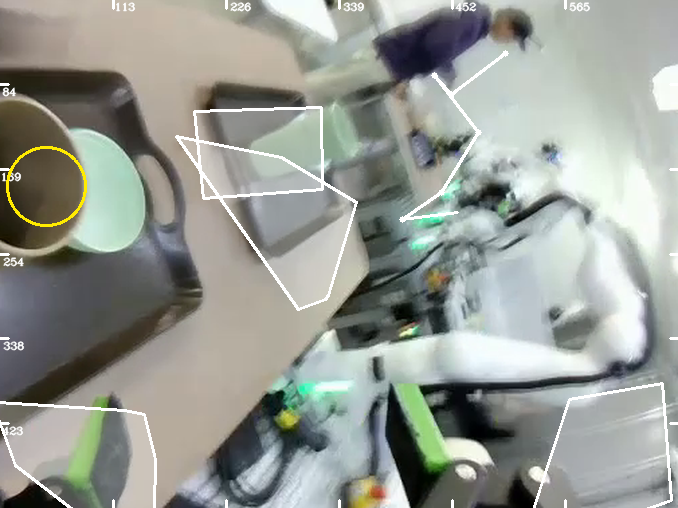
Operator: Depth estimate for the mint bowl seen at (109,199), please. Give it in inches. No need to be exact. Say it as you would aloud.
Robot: Sixteen inches.
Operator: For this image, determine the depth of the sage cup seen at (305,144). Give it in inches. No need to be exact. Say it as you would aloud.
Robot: Twenty-eight inches.
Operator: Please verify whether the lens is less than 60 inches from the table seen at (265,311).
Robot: Yes.
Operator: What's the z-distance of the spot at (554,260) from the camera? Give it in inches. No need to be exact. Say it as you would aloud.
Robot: One hundred eighty-seven inches.
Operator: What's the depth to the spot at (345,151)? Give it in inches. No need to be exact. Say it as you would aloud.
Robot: Twenty-eight inches.
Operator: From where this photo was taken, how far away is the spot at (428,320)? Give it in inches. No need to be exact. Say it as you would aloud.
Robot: One hundred seventeen inches.
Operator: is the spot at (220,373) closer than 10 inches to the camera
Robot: No.
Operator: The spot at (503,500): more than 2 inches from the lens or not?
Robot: Yes.
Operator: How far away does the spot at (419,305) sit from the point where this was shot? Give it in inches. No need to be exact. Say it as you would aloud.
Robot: One hundred two inches.
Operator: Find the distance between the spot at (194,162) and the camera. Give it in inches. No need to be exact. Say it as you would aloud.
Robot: Twenty-five inches.
